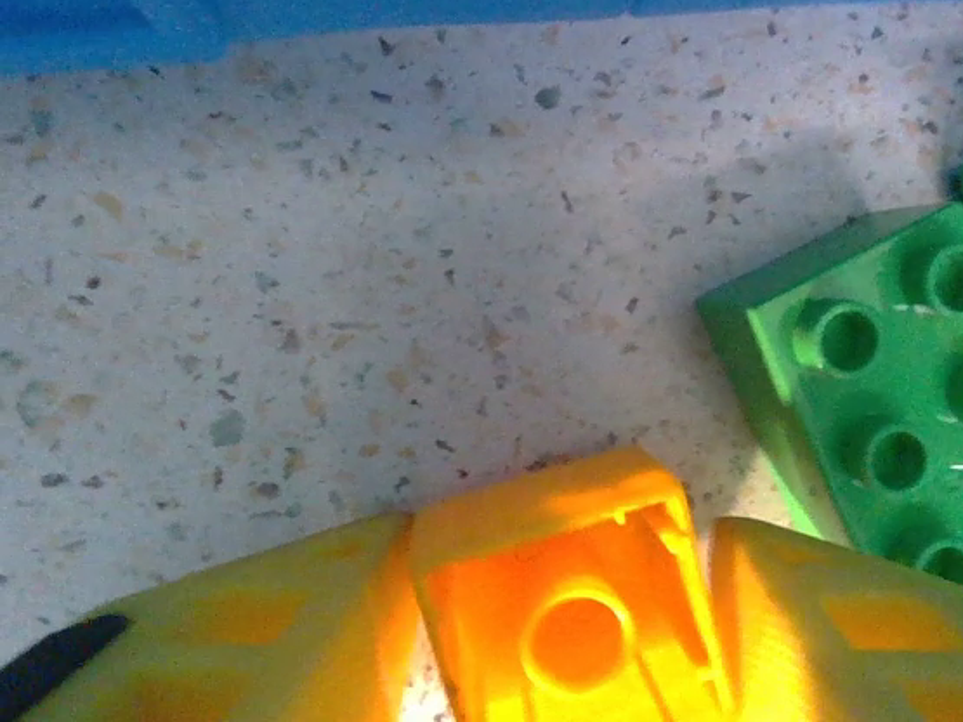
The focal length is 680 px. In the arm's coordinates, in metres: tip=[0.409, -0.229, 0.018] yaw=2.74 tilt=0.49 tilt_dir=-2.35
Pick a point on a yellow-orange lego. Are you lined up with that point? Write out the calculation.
Yellow-orange lego: at (564, 592)
Spot straight below the gripper: (564, 552)
Offset right in the image ≈ -0.003 m
Offset up in the image ≈ 0.003 m
Image right, in the arm's axes = (cos(yaw), sin(yaw)) = (cos(2.74), sin(2.74)) = (-0.920, 0.391)
Image up, in the arm's axes = (-sin(yaw), cos(yaw)) = (-0.391, -0.920)
Move = offset right × image right + offset up × image up = -0.003 × (-0.920, 0.391) + 0.003 × (-0.391, -0.920) = (0.002, -0.004) m
Target = tip + move = (0.409, -0.229) + (0.002, -0.004) = (0.411, -0.233) m
Distance to move = √(0.002² + (-0.004)²) = 0.004 m
Lined up (within 0.02 m)? 0.004 < 0.02, so yes
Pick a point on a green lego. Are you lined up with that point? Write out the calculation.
Green lego: at (903, 412)
Spot straight below the gripper: (564, 552)
Offset right in the image ≈ 0.040 m
Offset up in the image ≈ 0.021 m
Image right, in the arm's axes = (cos(yaw), sin(yaw)) = (cos(2.74), sin(2.74)) = (-0.920, 0.391)
Image up, in the arm's axes = (-sin(yaw), cos(yaw)) = (-0.391, -0.920)
Move = offset right × image right + offset up × image up = 0.040 × (-0.920, 0.391) + 0.021 × (-0.391, -0.920) = (-0.045, -0.004) m
Target = tip + move = (0.409, -0.229) + (-0.045, -0.004) = (0.364, -0.233) m
Distance to move = √((-0.045)² + (-0.004)²) = 0.045 m
Lined up (within 0.02 m)? 0.045 ≥ 0.02, so no
